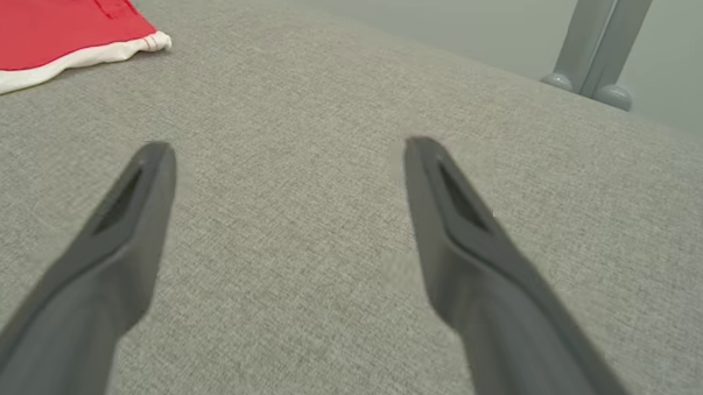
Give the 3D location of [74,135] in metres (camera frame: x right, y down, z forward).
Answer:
(-0.154, -0.033, 0.302)

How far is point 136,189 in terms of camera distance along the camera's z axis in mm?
90

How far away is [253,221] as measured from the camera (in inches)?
10.63

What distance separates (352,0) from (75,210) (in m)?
0.638

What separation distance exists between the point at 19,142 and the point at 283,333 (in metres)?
0.186

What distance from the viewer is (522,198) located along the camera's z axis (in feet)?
1.010

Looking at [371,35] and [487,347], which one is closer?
[487,347]

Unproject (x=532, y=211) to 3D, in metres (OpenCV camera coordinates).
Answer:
(0.087, 0.006, 0.301)

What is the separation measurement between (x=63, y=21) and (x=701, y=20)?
25.09 inches

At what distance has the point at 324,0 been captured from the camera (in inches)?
32.80

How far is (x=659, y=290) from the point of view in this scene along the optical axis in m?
0.274

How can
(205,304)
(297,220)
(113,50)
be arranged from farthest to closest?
(113,50)
(297,220)
(205,304)

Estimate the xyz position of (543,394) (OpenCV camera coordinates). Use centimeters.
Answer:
(2.1, 2.2, 7.1)

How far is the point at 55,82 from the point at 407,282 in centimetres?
25.0

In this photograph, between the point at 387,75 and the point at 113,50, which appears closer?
the point at 113,50

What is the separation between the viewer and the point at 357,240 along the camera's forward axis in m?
0.269

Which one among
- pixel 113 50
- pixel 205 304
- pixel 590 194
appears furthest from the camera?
pixel 113 50

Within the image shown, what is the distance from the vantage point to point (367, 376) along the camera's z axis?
22.2 cm

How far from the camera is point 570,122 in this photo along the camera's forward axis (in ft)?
1.259

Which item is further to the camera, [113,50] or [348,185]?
[113,50]

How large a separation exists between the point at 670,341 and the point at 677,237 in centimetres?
7.1

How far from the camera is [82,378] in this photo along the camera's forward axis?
0.221 feet

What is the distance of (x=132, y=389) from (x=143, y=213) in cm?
14.6
